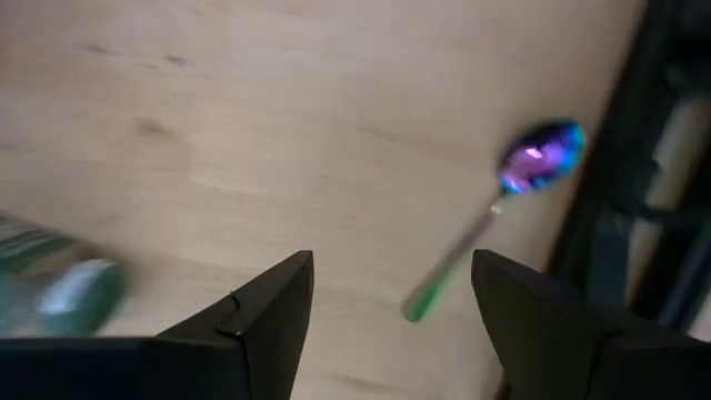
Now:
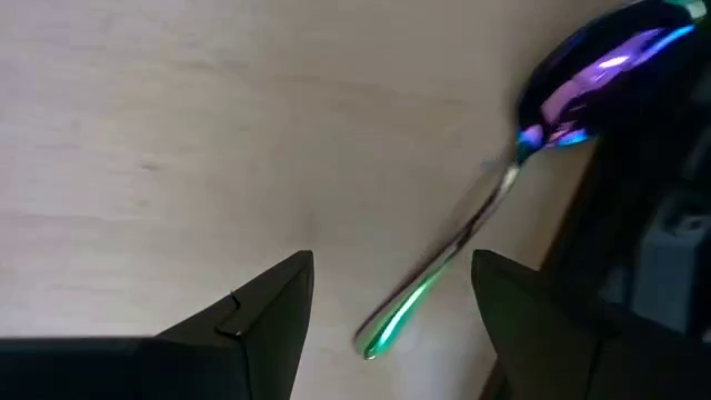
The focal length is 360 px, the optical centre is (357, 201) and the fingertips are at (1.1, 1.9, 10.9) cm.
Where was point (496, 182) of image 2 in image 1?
[490, 209]
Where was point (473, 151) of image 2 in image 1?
[474, 190]
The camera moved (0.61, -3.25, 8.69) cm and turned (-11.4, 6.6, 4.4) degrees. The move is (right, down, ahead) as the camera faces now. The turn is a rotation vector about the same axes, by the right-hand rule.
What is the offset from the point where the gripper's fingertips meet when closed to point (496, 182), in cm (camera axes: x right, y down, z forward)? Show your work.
In image 1: (490, 209)
Lens distortion: small
With the camera's turn undone = (490, 209) rotated by (11.4, -6.6, -4.4) degrees = (444, 129)
Disparity in y = 129 - 182 = -53 px
Pixels from centre = 129 - 201 = -72 px
Depth = (focal length × move down - pixels from centre × move ahead) / disparity = (360 × (-3.25) - (-72) × 8.69) / (-53) = (-1170 - (-625.68)) / (-53) = -544.32 / (-53) = 10.3 cm
Right of the camera = (x - centre x) × depth / focal length = (496 - 357) × 10.3 / 360 = 4.0 cm
Down from the camera = (y - centre y) × depth / focal length = (182 - 201) × 10.3 / 360 = -0.5 cm
Offset = (right, down, depth) - fingertips = (4.0, -0.5, 10.3) - (1.1, 1.9, 10.9) = (2.9, -2.4, -0.6) cm
Is that point where the fingertips would close? no
